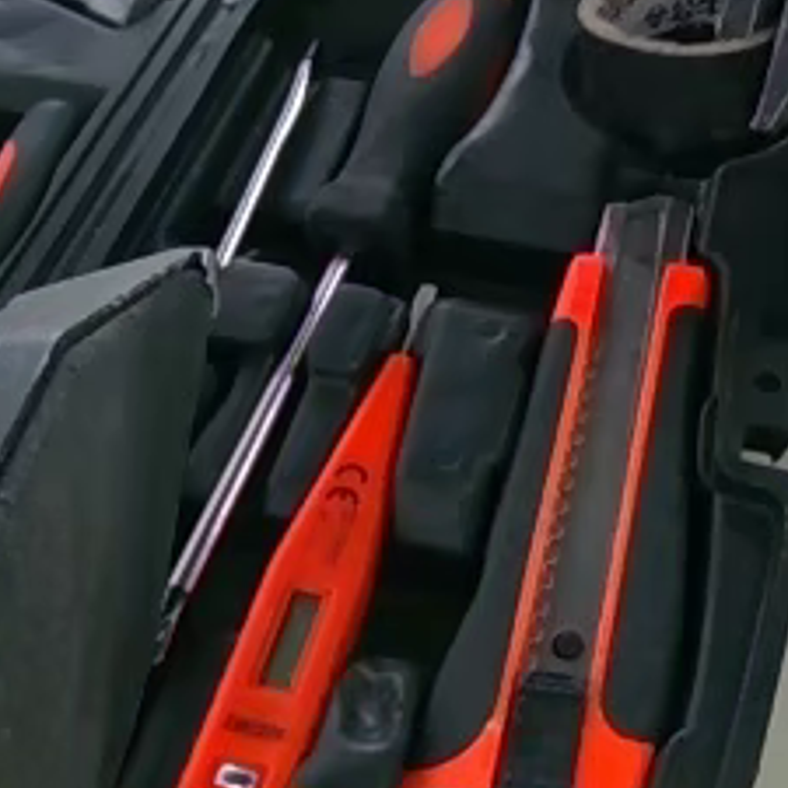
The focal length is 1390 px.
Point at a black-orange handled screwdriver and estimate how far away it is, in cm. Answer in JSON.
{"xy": [558, 681], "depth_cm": 21.9}
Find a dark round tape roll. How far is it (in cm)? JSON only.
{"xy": [660, 85], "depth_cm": 28.7}
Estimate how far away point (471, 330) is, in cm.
26.5
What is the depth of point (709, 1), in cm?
29.6
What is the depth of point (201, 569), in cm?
23.6
